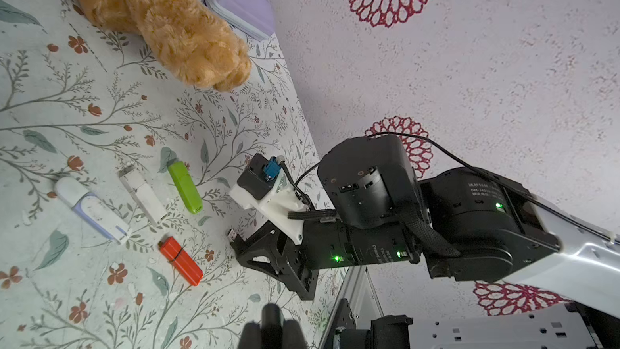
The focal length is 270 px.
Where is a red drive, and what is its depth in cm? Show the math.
Location: (173, 251)
Edges: (164, 242), (200, 280)
Size in pixels = sqrt((200 - 164)^2 + (280 - 242)^2) = 52 px
Real size: about 5.5 cm
Distance = focal length * real size / size in pixels = 270 * 5.5 / 52 = 28.6 cm
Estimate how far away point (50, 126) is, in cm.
22.2
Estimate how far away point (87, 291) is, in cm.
21.4
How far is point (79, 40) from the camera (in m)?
0.260
